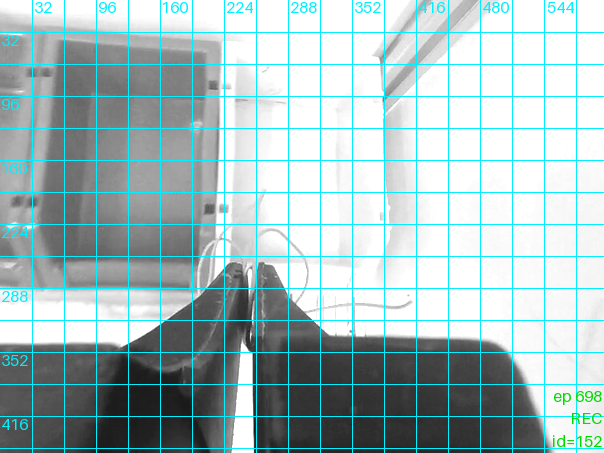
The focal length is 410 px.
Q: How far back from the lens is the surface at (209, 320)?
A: Roughly 8.9 cm.
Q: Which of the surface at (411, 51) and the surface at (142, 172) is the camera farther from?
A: The surface at (142, 172).
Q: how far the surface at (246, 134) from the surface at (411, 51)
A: Roughly 14.9 cm.
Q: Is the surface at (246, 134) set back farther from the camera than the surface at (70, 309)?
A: Yes.
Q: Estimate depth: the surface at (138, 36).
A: Roughly 27.5 cm.
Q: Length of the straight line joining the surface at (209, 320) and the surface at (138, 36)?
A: Roughly 26.1 cm.
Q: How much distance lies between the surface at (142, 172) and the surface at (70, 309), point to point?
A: Roughly 12.6 cm.
